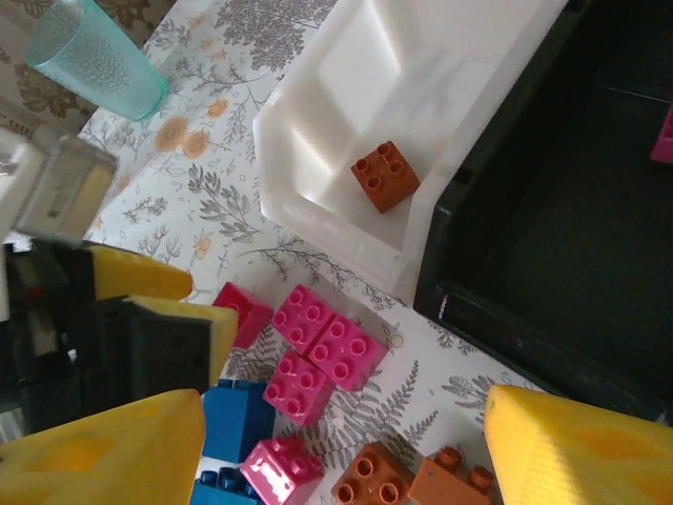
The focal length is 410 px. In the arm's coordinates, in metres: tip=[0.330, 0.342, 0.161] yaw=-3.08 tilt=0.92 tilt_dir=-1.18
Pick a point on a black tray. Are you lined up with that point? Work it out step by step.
Black tray: at (569, 242)
Going straight down, the gripper lands at: (453, 419)
Error right in the picture ~ 0.072 m
Error up in the picture ~ 0.085 m
Picture right, in the arm's axes = (cos(yaw), sin(yaw)) = (cos(-3.08), sin(-3.08)) = (-0.998, -0.062)
Picture up, in the arm's axes = (-sin(yaw), cos(yaw)) = (0.062, -0.998)
Move = error right * picture right + error up * picture up = 0.072 * (-0.998, -0.062) + 0.085 * (0.062, -0.998) = (-0.067, -0.089) m
Target = tip + move = (0.330, 0.342) + (-0.067, -0.089) = (0.263, 0.253) m
Length of the move = sqrt((-0.067)**2 + (-0.089)**2) = 0.111 m
Lined up (within 0.02 m)? 0.111 >= 0.02, so no
